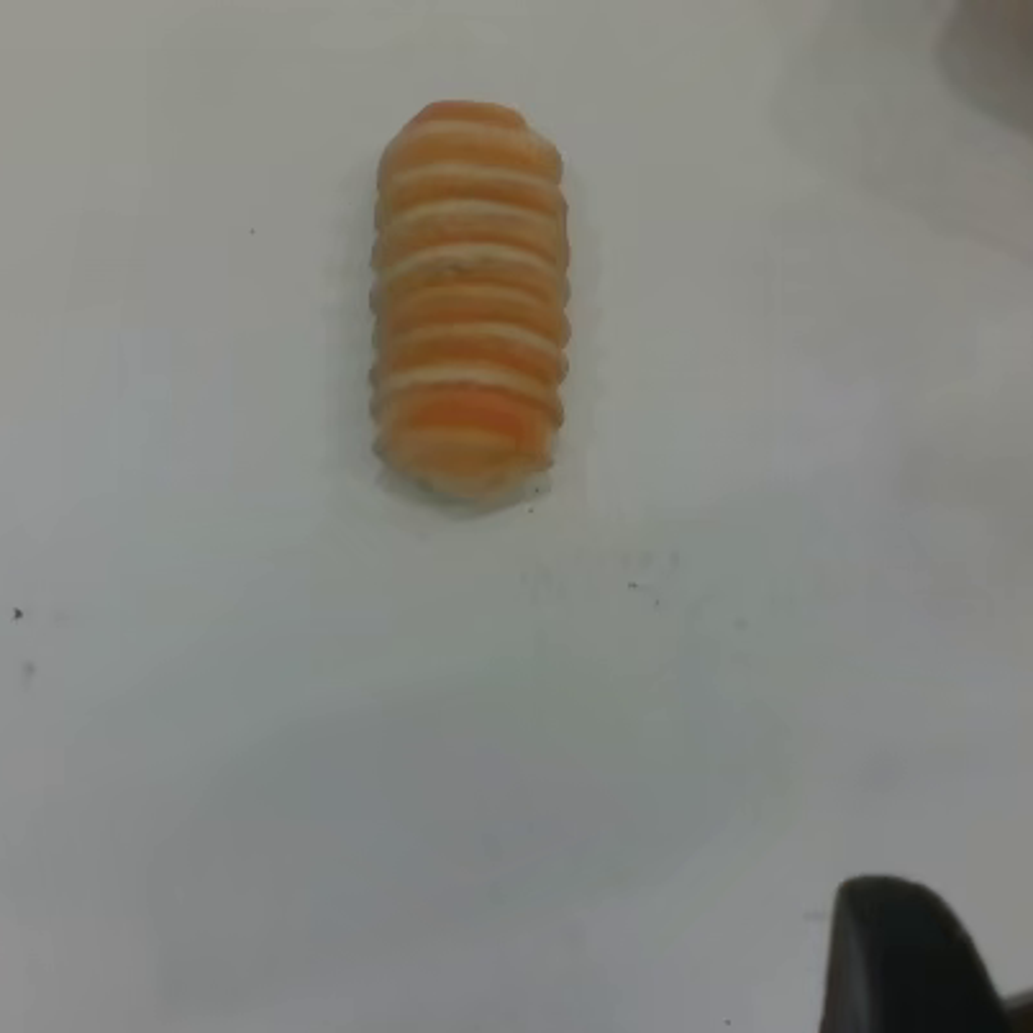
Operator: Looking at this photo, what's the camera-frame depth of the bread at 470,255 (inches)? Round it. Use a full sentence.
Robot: Seen from the camera, the bread at 470,255 lies at a depth of 19 inches.
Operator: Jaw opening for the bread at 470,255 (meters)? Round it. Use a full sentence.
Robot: Side to side, the width of the bread at 470,255 is about 0.06 meters.
